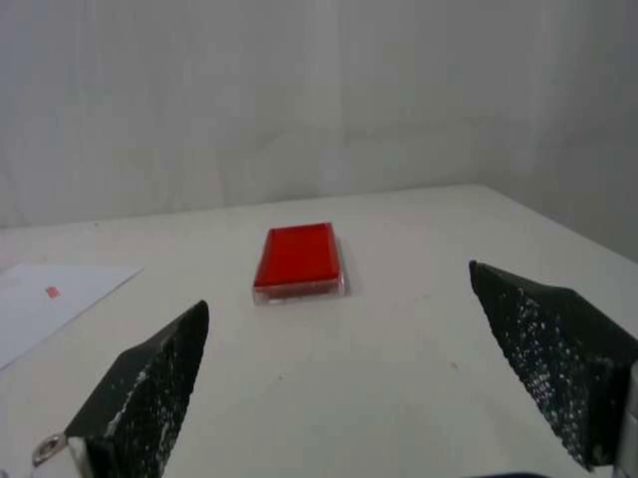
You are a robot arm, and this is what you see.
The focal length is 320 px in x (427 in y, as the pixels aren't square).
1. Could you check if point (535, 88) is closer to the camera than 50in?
Yes.
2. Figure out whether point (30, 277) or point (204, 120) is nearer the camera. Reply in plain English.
That would be point (30, 277).
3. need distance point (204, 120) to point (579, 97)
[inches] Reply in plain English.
The distance is about 26.1in.
